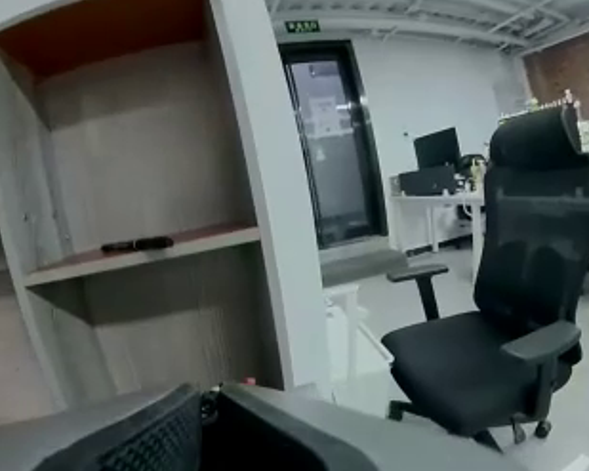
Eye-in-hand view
how far away is the point at (418,222) from the camera in this shot
Say it as you would aloud.
three hundred fifty-two centimetres
farther from camera: the point at (241,126) than the point at (452,140)? True or false?
false
Determine whether the point at (378,302) is positioned farther from the camera than the point at (187,302). True or false?
true
I'm wondering how far the point at (452,140) is from the point at (105,222). Say it as you would aloud.
two hundred ninety-three centimetres
Along the viewing direction, how far away is the point at (395,172)? Say it as you would aloud.
three hundred forty-one centimetres
